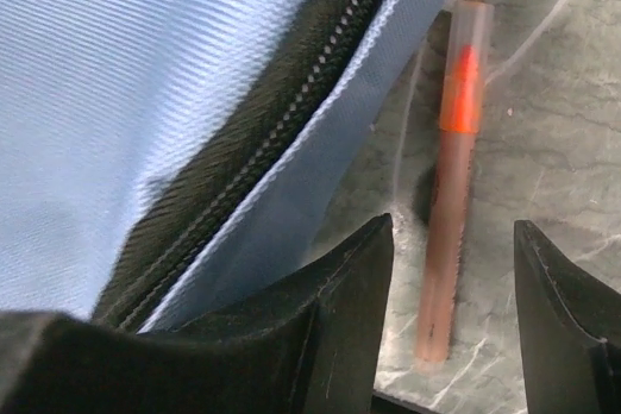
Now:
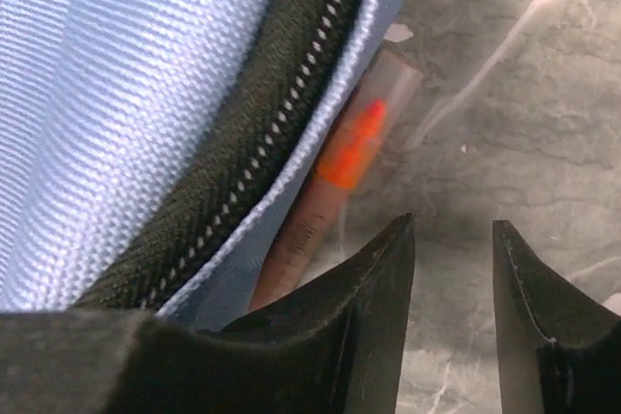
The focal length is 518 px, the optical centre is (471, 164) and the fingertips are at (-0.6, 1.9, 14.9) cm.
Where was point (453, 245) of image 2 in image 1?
[498, 203]
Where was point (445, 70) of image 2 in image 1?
[495, 38]
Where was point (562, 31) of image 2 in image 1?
[605, 3]
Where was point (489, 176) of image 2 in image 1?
[533, 139]
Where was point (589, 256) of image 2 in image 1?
out of view
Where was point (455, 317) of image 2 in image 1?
[496, 272]
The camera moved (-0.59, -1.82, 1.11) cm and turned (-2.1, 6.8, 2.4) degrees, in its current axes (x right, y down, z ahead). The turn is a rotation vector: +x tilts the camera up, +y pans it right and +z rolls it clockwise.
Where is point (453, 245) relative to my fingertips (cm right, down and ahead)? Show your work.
Match in image 1: (498, 203)
Lens distortion: small
Without the rotation = (498, 203) rotated by (2.1, -6.8, -2.4) degrees = (438, 184)
Parallax in y = 184 - 245 = -61 px
Pixels from centre = 184 - 164 = 20 px
Depth = (focal length * move down - pixels from centre * move ahead) / parallax = (518 * (-1.82) - 20 * 1.11) / (-61) = (-942.76 - 22.2) / (-61) = -964.96 / (-61) = 15.8 cm
Right of the camera = (x - centre x) * depth / focal length = (453 - 471) * 15.8 / 518 = -0.5 cm
Down from the camera = (y - centre y) * depth / focal length = (245 - 164) * 15.8 / 518 = 2.5 cm
From the fingertips = (right, down, depth) - fingertips = (-0.5, 2.5, 15.8) - (-0.6, 1.9, 14.9) = (0.1, 0.6, 0.9) cm
Between the fingers? maybe
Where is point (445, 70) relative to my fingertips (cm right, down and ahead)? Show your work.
Match in image 1: (495, 38)
Lens distortion: small
Without the rotation = (495, 38) rotated by (2.1, -6.8, -2.4) degrees = (428, 18)
Parallax in y = 18 - 70 = -52 px
Pixels from centre = 18 - 164 = -146 px
Depth = (focal length * move down - pixels from centre * move ahead) / parallax = (518 * (-1.82) - (-146) * 1.11) / (-52) = (-942.76 - (-162.06)) / (-52) = -780.7 / (-52) = 15.0 cm
Right of the camera = (x - centre x) * depth / focal length = (445 - 471) * 15.0 / 518 = -0.8 cm
Down from the camera = (y - centre y) * depth / focal length = (70 - 164) * 15.0 / 518 = -2.7 cm
From the fingertips = (right, down, depth) - fingertips = (-0.8, -2.7, 15.0) - (-0.6, 1.9, 14.9) = (-0.2, -4.6, 0.1) cm
Between the fingers? no
